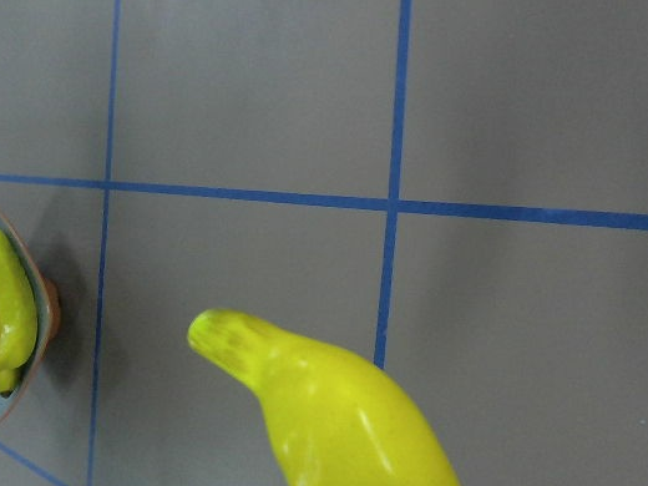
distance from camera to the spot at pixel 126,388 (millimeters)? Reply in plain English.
From the lens, the spot at pixel 126,388 is about 677 mm away.
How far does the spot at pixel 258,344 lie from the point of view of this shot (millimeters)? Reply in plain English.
The spot at pixel 258,344 has a depth from the camera of 175 mm.
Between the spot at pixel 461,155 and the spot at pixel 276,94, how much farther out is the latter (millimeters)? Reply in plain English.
The spot at pixel 276,94 is more remote from the camera than the spot at pixel 461,155 by 114 mm.
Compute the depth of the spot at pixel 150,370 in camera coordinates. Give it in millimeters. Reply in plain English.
The distance between the camera and the spot at pixel 150,370 comes out to 650 mm.
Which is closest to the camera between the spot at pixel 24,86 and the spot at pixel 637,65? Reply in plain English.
Weighing the spot at pixel 24,86 against the spot at pixel 637,65 for camera distance, the nearer is the spot at pixel 637,65.
